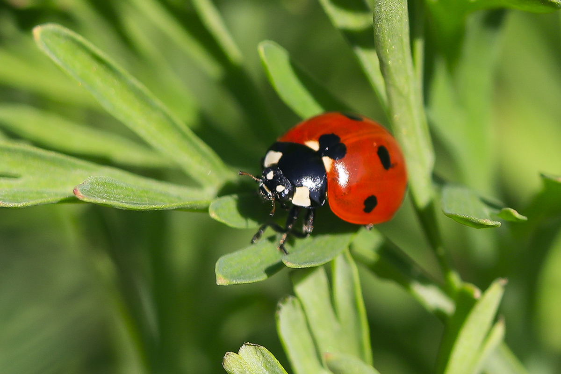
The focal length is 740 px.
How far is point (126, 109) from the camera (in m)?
0.031
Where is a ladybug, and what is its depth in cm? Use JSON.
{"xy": [333, 173], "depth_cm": 3.6}
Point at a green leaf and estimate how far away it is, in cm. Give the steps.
Location: (131, 103)
Edge pixels: (39, 25), (224, 180)
Size in the image = √((224 - 39)² + (180 - 25)²) = 241 px
Real size ≈ 1.0 cm
Distance = focal length × real size / size in the image = 740 × 1.0 / 241 = 3.1 cm
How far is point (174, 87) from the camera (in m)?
0.037
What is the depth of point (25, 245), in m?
0.044
